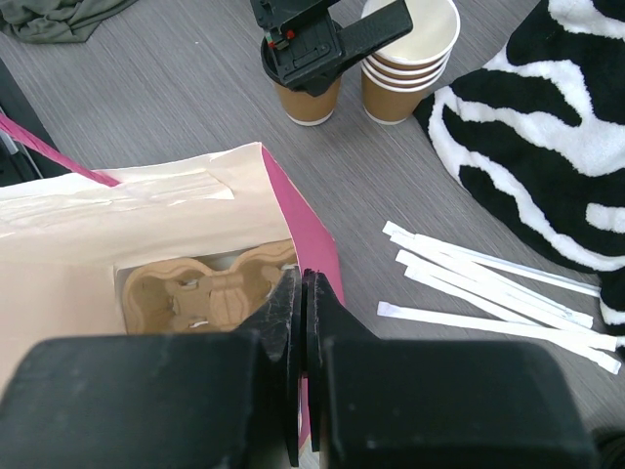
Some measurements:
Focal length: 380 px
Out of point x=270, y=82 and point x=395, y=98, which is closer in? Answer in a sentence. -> Between point x=270, y=82 and point x=395, y=98, the one that comes first in depth is point x=395, y=98.
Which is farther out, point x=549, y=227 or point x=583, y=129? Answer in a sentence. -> Of the pair point x=549, y=227 and point x=583, y=129, the one farther out is point x=549, y=227.
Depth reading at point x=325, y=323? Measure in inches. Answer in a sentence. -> Point x=325, y=323 sits 3.6 in from the camera.
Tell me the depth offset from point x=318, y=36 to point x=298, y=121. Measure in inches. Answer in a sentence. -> Point x=298, y=121 sits deeper in the scene than point x=318, y=36, by 6.7 in.
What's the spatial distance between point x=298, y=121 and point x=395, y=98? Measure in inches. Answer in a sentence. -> Between point x=298, y=121 and point x=395, y=98, the distance is 4.7 in.
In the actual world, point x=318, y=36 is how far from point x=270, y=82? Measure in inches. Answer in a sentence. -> Going straight from point x=318, y=36 to point x=270, y=82 covers 8.3 in.
